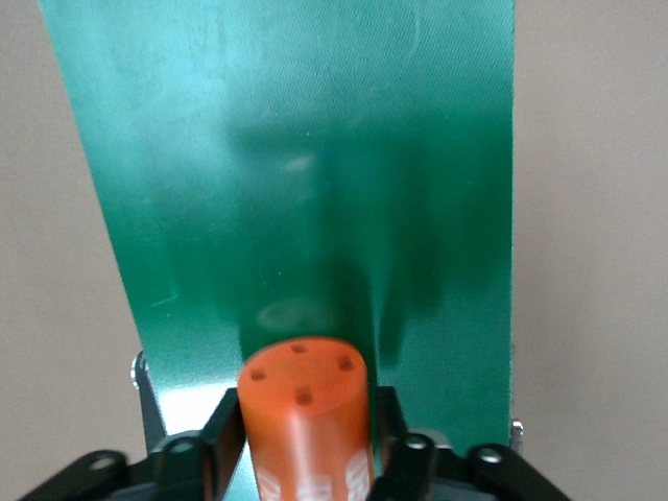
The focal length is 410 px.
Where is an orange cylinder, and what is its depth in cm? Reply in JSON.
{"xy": [303, 407], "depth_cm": 12.4}
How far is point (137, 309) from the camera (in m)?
0.15
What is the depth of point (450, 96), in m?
0.13
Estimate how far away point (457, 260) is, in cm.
14.8
